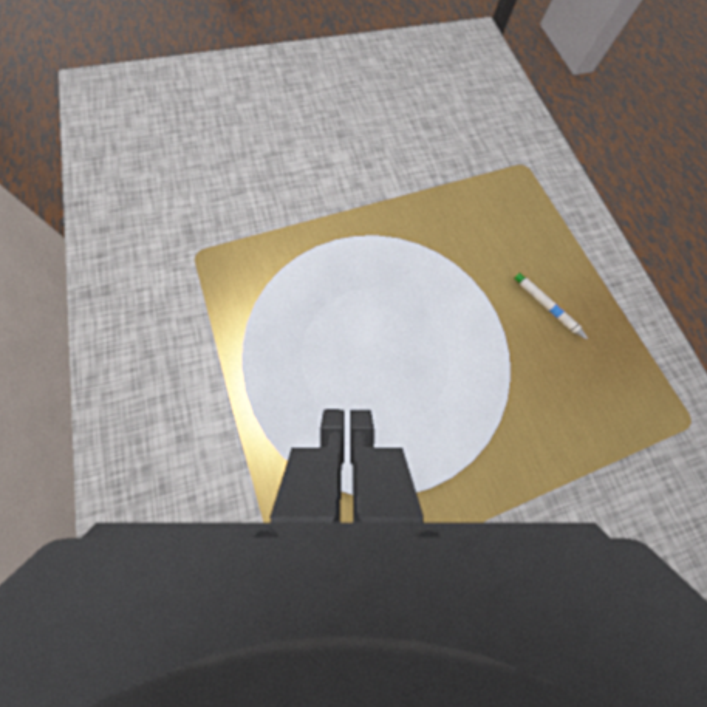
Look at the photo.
[request] So which is further, the spot at (x=8, y=539) or the pen at (x=549, y=305)?
[reply] the spot at (x=8, y=539)
[request] Is the plate at (x=378, y=355) nearer than 24 centimeters to the camera or not?
[reply] no
[request] What distance is there between the plate at (x=378, y=355) and the pen at (x=549, y=305)?
[reply] 20.2 centimeters
[request] How much farther than the spot at (x=498, y=475) is the spot at (x=232, y=23) from the camera?
[reply] 138.7 centimeters
[request] Of the two, the spot at (x=50, y=197) and the spot at (x=321, y=170), which one is farther back?
[reply] the spot at (x=50, y=197)
